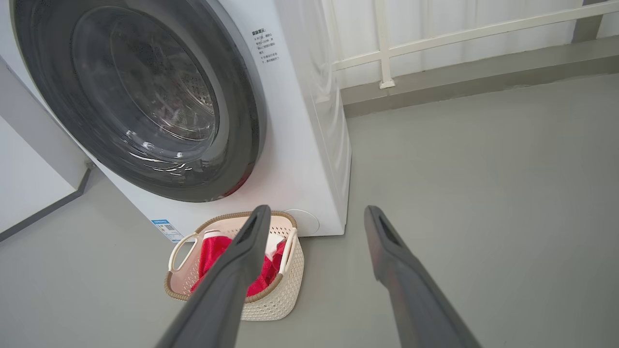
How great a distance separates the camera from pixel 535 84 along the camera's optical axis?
92.1cm

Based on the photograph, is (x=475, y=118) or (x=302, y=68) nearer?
(x=302, y=68)

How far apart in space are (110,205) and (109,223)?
196 millimetres

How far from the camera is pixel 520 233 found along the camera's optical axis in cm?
48.9

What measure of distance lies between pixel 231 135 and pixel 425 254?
1.569ft

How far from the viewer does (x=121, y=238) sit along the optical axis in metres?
0.95

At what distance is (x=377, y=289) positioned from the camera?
19.31 inches

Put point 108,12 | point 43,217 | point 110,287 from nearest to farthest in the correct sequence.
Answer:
point 108,12, point 110,287, point 43,217

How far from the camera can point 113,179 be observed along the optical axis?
633 mm

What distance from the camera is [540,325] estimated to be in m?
0.36

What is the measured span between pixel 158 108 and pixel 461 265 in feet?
2.41

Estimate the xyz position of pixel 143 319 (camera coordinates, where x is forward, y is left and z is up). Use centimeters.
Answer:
(60.6, 43.0, -38.6)

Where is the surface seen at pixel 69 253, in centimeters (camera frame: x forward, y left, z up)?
(98.9, 103.5, -35.3)

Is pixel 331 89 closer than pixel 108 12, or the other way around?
pixel 108 12

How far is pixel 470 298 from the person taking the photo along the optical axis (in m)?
0.42

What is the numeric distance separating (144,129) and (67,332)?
65.4cm

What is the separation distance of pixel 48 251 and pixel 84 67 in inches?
45.53

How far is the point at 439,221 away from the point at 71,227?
1.66 metres

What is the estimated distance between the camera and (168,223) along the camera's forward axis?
0.72 meters

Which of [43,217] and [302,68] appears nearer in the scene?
[302,68]

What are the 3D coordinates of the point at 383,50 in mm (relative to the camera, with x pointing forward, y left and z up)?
(1078, -345, 558)

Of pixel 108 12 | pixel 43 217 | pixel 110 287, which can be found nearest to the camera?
pixel 108 12

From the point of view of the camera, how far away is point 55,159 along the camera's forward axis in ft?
4.61
